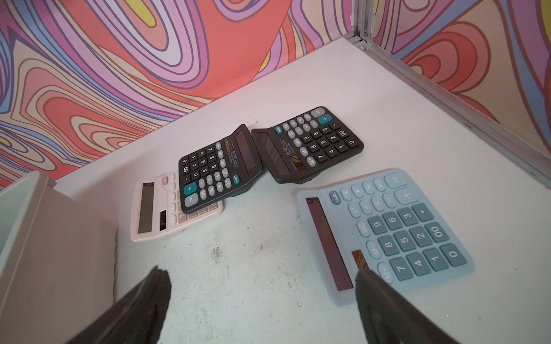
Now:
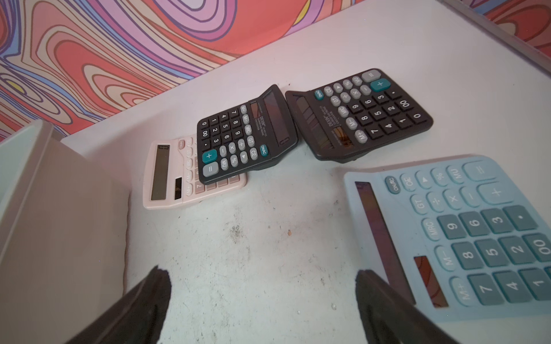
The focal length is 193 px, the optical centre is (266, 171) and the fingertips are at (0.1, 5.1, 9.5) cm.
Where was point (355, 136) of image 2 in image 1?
[307, 161]
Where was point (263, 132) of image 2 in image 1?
[235, 164]
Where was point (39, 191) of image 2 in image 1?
[36, 234]
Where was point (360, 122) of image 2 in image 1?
[310, 150]
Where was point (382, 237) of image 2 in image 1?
[328, 239]
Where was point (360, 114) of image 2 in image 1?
[310, 144]
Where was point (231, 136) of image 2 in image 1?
[208, 170]
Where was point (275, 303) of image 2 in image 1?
[251, 310]
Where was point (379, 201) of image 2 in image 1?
[325, 211]
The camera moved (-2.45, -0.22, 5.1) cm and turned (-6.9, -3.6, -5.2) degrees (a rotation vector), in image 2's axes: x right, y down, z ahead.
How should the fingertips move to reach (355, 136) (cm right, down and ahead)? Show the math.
Same point in image 1: (307, 161)
Lens distortion: small
Without the rotation = (307, 161) rotated by (6.9, 3.6, 5.2) degrees = (322, 142)
Parallax in x = 322 - 355 = -33 px
Pixels from centre = 322 - 266 = 56 px
Depth = (focal length * move right - pixels from centre * move ahead) / parallax = (193 * (-2.45) - 56 * 5.1) / (-33) = (-472.85 - 285.6) / (-33) = -758.45 / (-33) = 23.0 cm
Right of the camera ≈ 10.7 cm
Down from the camera ≈ -3.9 cm
Offset = (right, down, depth) - fingertips = (10.7, -3.9, 23.0) - (0.1, 5.1, 9.5) = (10.6, -9.0, 13.5) cm
If I closed now, would that point be between the fingertips? no
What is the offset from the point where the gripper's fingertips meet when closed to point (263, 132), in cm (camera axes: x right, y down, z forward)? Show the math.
Same point in image 1: (235, 164)
Lens distortion: small
Without the rotation = (235, 164) rotated by (6.9, 3.6, 5.2) degrees = (249, 138)
Parallax in x = 249 - 263 = -14 px
Pixels from centre = 249 - 266 = -17 px
Depth = (focal length * move right - pixels from centre * move ahead) / parallax = (193 * (-2.45) - (-17) * 5.1) / (-14) = (-472.85 - (-86.7)) / (-14) = -386.15 / (-14) = 27.6 cm
Right of the camera ≈ -0.4 cm
Down from the camera ≈ -5.2 cm
Offset = (right, down, depth) - fingertips = (-0.4, -5.2, 27.6) - (0.1, 5.1, 9.5) = (-0.5, -10.3, 18.1) cm
If I closed now, would that point be between the fingertips? no
